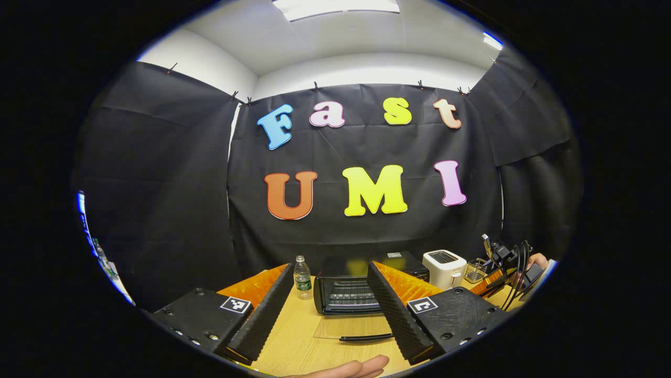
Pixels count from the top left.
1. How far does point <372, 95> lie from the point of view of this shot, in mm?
953
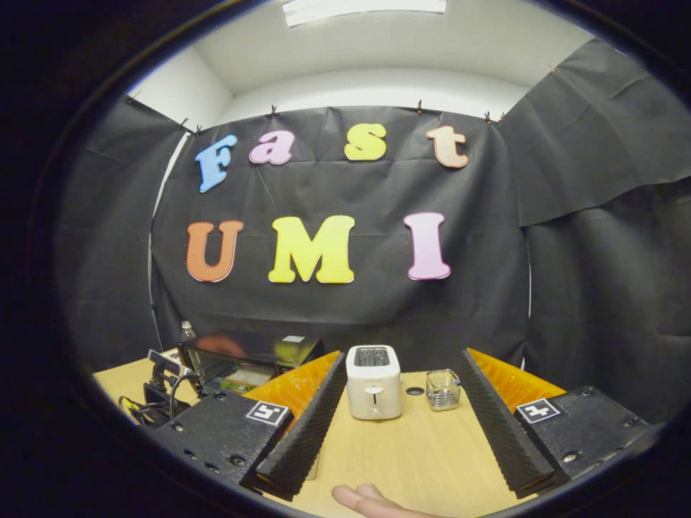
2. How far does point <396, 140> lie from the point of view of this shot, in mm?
950
